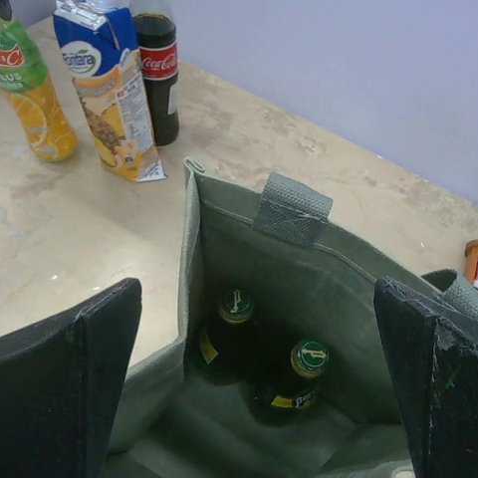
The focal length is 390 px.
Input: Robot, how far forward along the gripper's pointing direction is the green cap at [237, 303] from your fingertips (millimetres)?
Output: 74 millimetres.
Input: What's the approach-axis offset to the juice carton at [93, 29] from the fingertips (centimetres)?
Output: The juice carton at [93, 29]: 33.5 centimetres.
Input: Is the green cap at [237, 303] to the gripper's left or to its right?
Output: The green cap at [237, 303]? left.
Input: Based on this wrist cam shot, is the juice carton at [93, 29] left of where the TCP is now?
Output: yes
